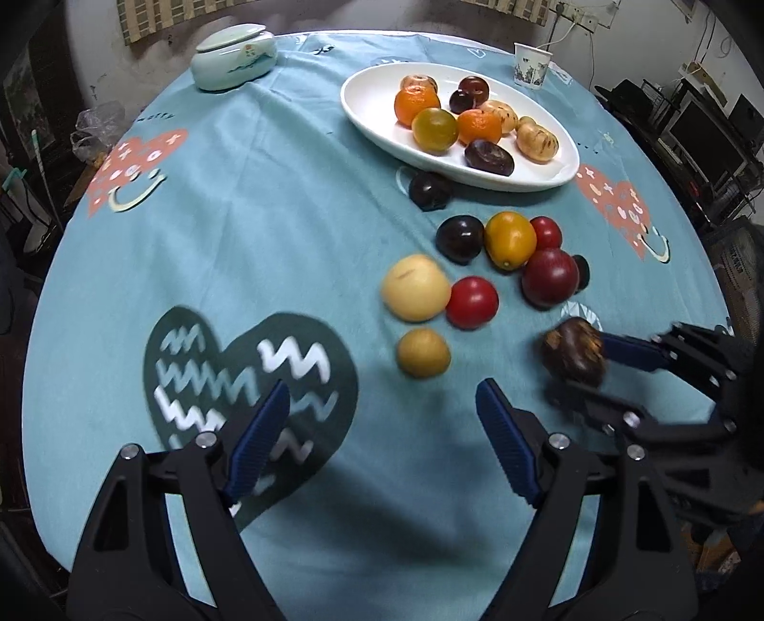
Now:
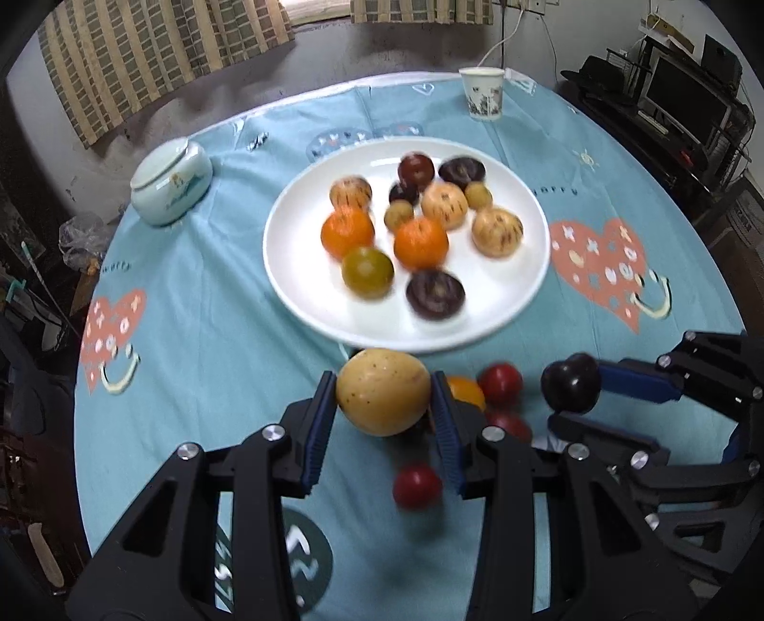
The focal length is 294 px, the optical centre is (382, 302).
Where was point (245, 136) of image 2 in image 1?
[310, 45]
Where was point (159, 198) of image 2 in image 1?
[225, 62]
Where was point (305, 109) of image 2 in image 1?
[369, 39]
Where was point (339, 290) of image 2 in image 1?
[403, 142]
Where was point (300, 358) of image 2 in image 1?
[358, 179]
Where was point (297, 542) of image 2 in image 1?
[314, 366]
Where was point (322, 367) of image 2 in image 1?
[383, 185]
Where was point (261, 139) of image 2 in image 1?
[327, 48]
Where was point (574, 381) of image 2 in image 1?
moved
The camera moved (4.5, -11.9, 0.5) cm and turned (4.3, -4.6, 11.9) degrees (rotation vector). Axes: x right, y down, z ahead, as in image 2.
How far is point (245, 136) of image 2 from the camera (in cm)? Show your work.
In image 1: (310, 45)
Lens distortion: too large to triangulate
Depth by eye ≈ 41.7 cm
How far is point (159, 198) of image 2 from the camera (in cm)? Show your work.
In image 1: (225, 62)
Lens distortion: too large to triangulate
Depth by eye ≈ 28.7 cm
